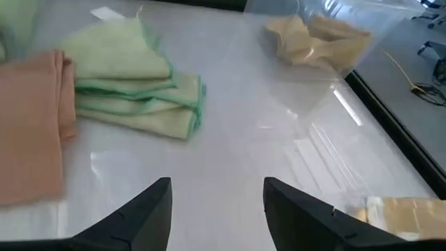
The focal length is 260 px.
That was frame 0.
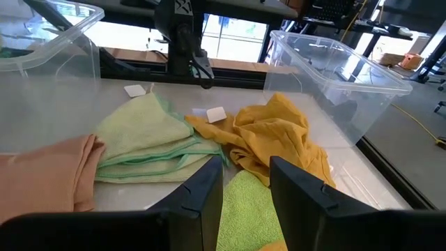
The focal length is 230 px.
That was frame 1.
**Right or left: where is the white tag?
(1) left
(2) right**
1

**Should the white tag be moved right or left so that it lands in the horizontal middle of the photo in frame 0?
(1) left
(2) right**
2

